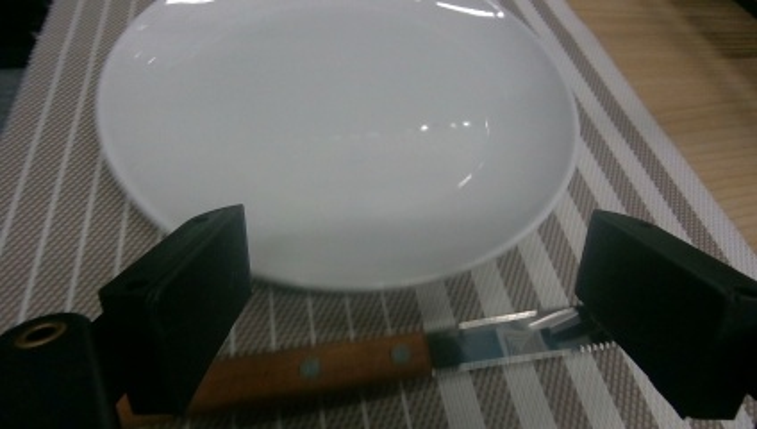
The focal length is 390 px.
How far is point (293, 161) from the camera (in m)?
0.162
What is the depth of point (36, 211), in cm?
14.1
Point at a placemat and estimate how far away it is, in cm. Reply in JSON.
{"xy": [615, 170], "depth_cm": 18.2}
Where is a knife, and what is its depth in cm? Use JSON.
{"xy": [375, 358], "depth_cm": 11.7}
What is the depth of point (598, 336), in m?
0.138
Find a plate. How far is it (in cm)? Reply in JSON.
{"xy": [341, 134], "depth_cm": 17.2}
